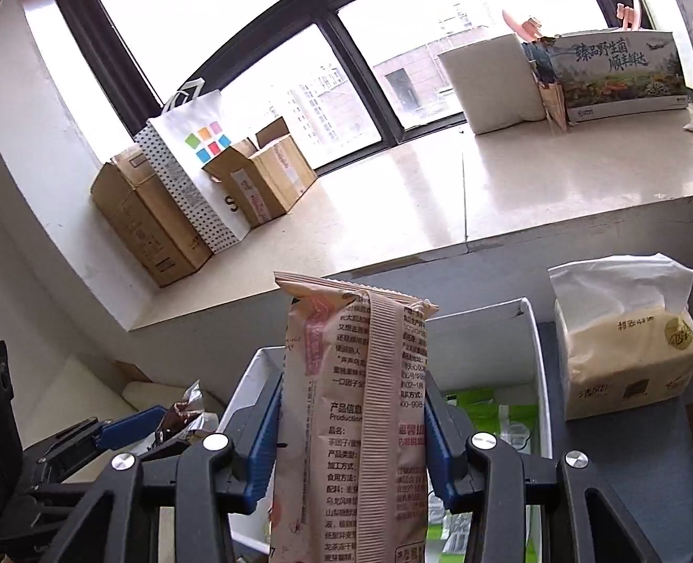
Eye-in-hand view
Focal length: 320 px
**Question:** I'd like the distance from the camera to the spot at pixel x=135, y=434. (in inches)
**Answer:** about 6.9 in

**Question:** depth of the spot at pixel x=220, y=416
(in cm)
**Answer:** about 82.7 cm

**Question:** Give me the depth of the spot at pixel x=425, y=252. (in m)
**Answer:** about 0.334 m

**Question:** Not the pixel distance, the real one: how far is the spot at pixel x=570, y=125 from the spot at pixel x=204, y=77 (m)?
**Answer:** about 0.974 m

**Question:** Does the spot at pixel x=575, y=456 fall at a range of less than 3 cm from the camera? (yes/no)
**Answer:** no

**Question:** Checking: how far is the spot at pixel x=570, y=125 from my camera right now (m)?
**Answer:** about 0.404 m

